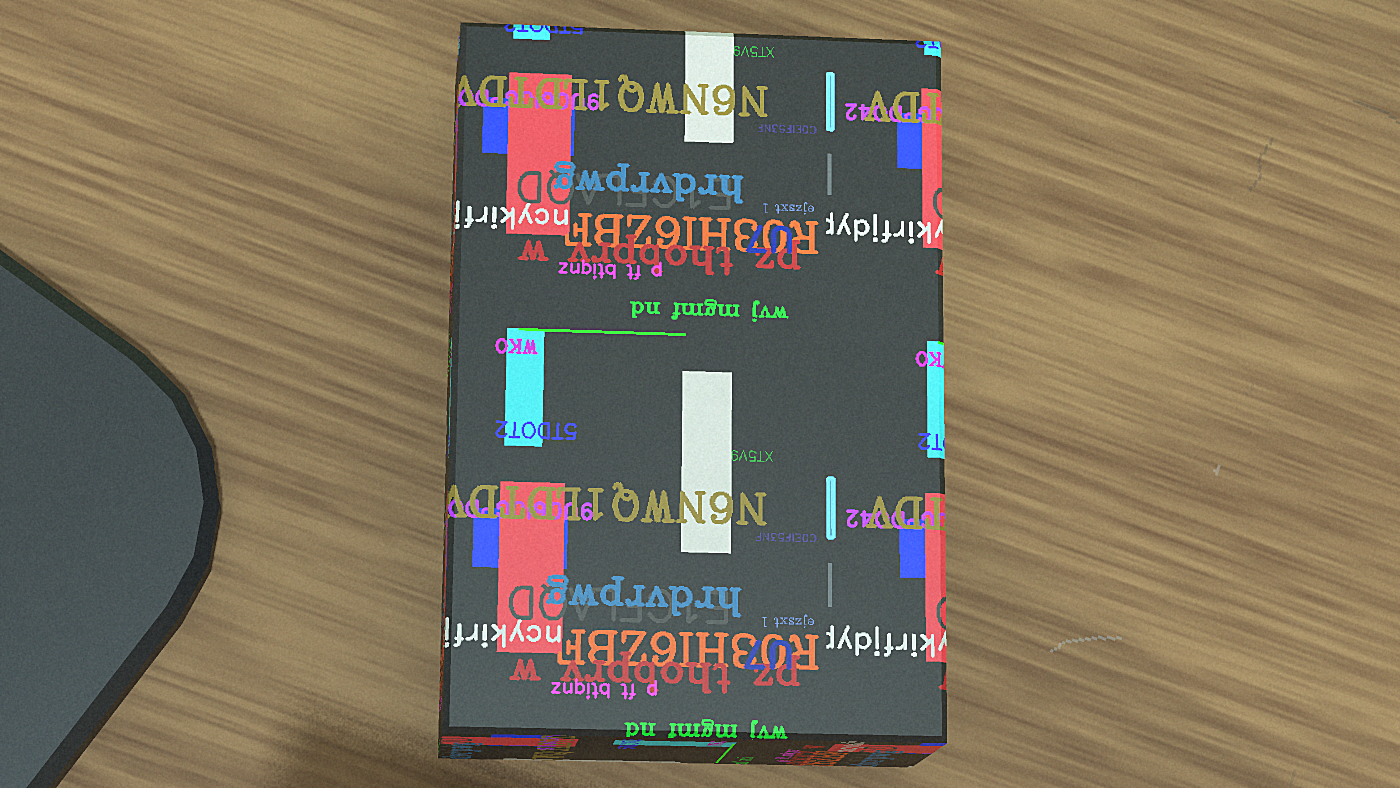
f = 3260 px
Question: Estimate how far from the lens the box at <694, 400> is. Tell me briefly.
Answer: Looks like 422 mm.

Question: Report the depth value at point <18, 745>. Tell me briefly.
Answer: Around 423 mm.

Question: Estimate the distance between the camera and point <723, 63>. Tell me briefly.
Answer: Somewhere near 432 mm.

Question: What is the distance between the camera and point <565, 551>? Answer in a sentence.
Answer: The depth is 416 mm.

Question: From where this photo was taken, how far away is point <471, 575>? Tell me briefly.
Answer: 414 mm, roughly.

Question: Estimate the distance between the camera and point <216, 635>. Tell me briefly.
Answer: 439 mm or so.

Question: Could you estimate how far point <39, 67> is from the camera? Tell me briefly.
Answer: About 454 mm from the camera.

